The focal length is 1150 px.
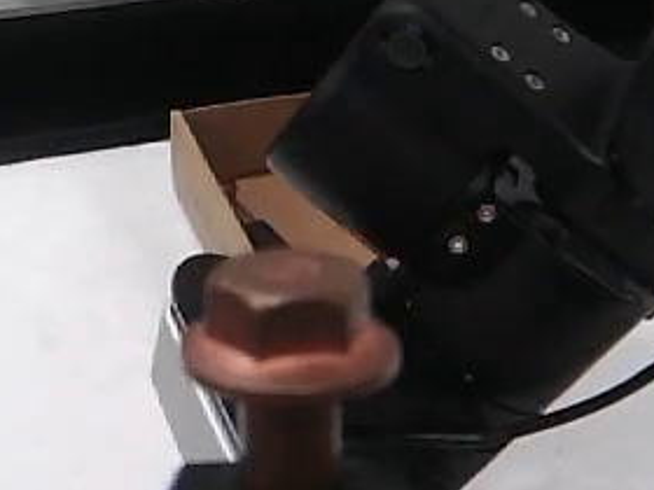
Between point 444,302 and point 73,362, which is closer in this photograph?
point 444,302

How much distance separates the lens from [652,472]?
465mm

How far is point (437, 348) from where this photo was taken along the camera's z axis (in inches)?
11.73

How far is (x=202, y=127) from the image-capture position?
1.884ft

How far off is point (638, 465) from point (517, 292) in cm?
21.2

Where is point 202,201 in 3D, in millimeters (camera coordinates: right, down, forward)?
(-59, -20, 542)

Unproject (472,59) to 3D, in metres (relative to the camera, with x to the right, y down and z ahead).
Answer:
(0.034, -0.043, 0.268)

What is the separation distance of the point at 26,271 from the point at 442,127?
31.6 centimetres

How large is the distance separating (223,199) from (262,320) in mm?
418

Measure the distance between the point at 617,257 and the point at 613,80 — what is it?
1.72 inches

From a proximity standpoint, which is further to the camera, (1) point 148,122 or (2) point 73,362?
(1) point 148,122

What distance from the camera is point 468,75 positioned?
0.269 meters

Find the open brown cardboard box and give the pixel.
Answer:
(220, 155)

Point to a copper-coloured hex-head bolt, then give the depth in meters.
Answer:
[290, 351], 0.097 meters

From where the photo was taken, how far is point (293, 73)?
70.6 cm

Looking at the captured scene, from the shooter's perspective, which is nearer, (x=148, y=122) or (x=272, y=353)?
(x=272, y=353)

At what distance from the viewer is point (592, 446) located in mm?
474

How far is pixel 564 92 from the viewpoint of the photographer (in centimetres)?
27.7

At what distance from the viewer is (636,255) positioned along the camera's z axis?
28.1 centimetres
